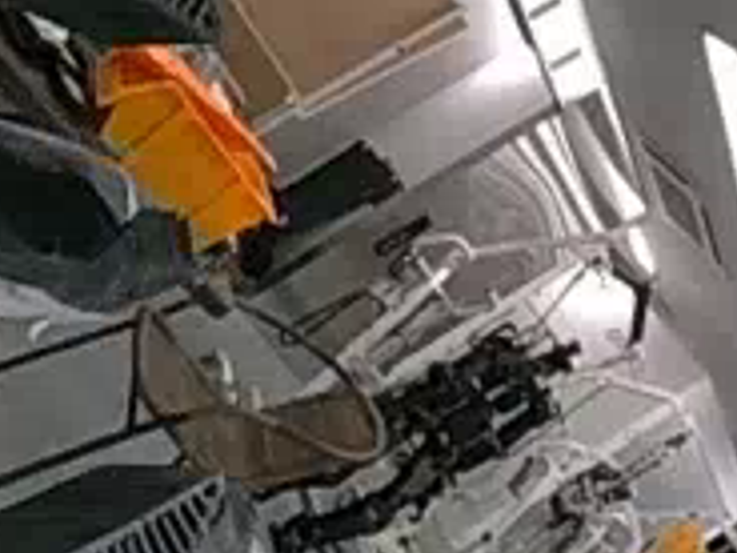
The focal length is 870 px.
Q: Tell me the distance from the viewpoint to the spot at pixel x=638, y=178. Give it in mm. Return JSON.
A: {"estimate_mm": 5957}
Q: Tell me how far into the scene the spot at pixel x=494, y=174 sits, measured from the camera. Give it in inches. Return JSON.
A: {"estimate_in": 217.5}
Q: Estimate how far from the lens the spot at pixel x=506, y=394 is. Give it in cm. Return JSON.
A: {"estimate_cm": 326.5}
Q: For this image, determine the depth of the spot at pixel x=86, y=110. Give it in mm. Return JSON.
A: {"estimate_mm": 1483}
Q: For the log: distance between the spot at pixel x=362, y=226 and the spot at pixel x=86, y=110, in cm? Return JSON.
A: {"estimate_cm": 396.1}
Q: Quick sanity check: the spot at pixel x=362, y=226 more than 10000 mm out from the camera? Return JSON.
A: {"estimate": false}
